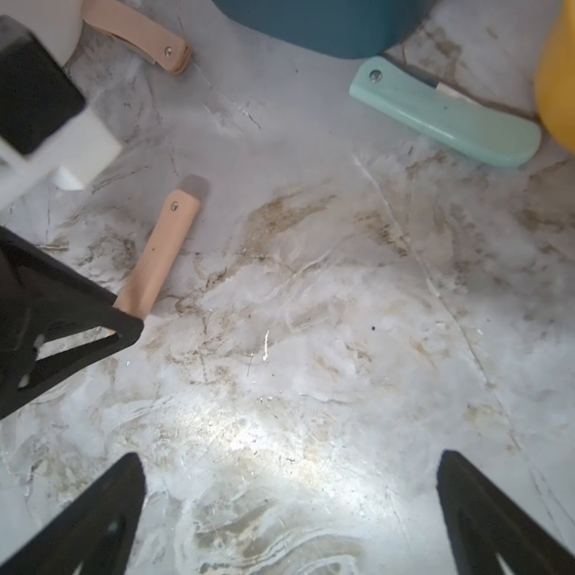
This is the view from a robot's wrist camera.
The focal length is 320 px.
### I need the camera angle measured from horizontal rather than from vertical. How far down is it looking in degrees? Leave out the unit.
71

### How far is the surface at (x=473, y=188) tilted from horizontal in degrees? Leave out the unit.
0

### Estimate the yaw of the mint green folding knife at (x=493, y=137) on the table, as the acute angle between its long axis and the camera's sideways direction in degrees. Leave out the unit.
31

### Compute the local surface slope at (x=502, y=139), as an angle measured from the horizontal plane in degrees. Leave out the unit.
1

